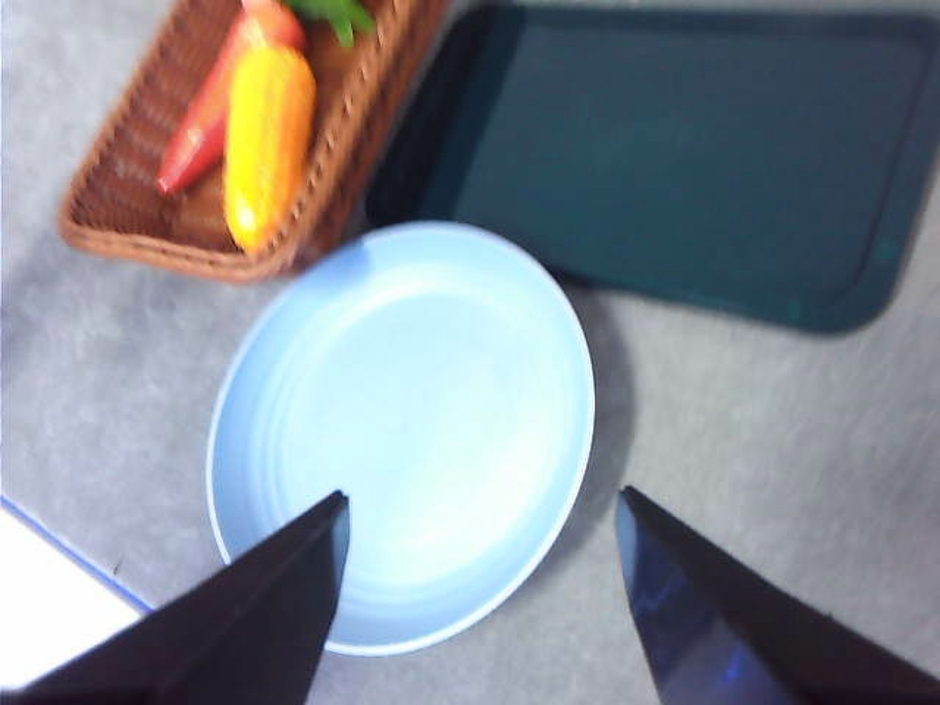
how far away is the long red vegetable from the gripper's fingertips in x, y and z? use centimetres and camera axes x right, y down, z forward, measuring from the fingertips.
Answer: (-13.5, -23.3, 29.0)
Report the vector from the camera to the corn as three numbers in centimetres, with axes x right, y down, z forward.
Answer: (-11.8, -14.4, 37.5)
